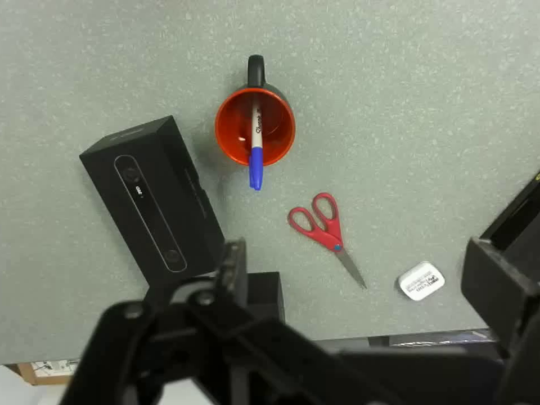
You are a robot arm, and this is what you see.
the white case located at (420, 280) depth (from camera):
0.615 metres
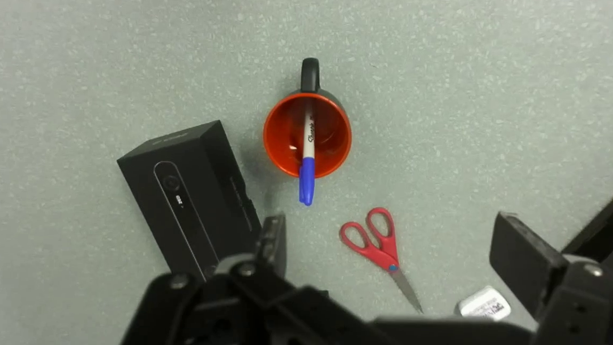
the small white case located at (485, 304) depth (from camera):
0.524 metres
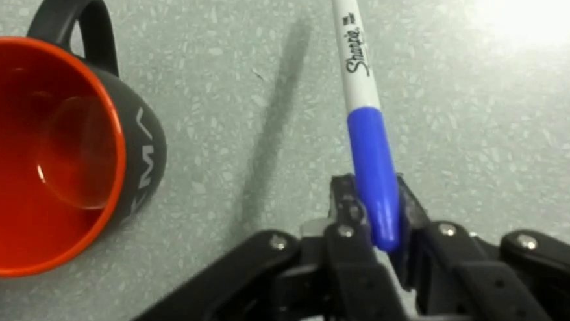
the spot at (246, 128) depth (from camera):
0.253 metres
